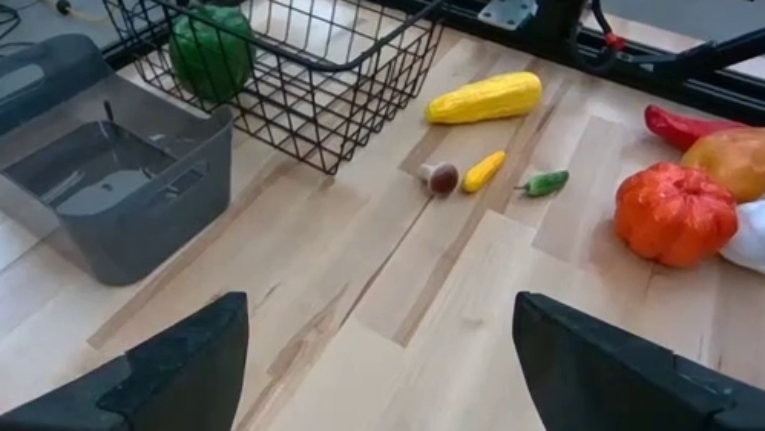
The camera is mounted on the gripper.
Question: If every pixel's x is replaced by image width minus x, does the yellow squash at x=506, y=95 then sit to the right or left of the larger green fruit at x=209, y=52?
A. left B. right
Answer: A.

Question: Left or right: which direction should I push the yellow squash to widen its gap from the photo's centre line?
A. right B. left
Answer: A.

